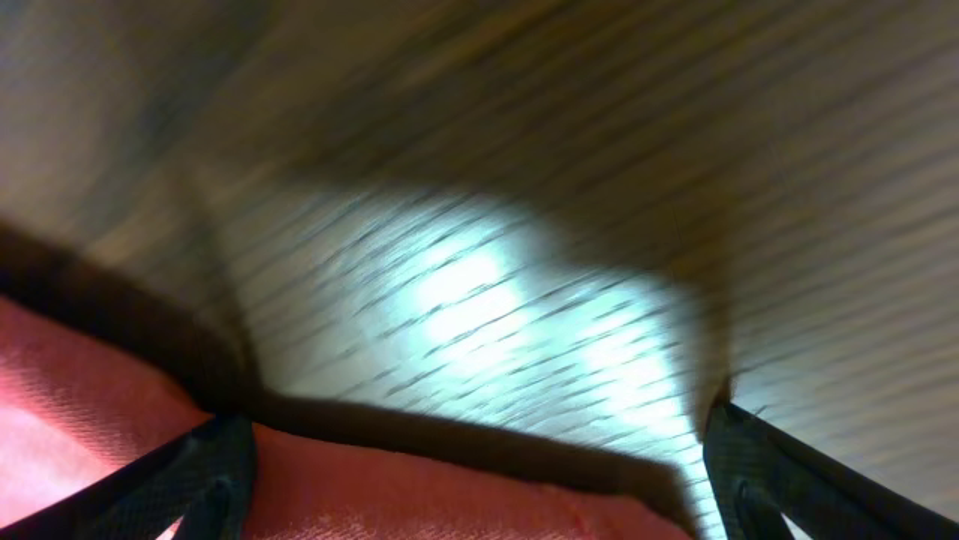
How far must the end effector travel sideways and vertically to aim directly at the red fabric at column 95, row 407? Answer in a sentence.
In the plane normal to the approach direction, the tool must move to align with the red fabric by 69 mm left and 11 mm up.
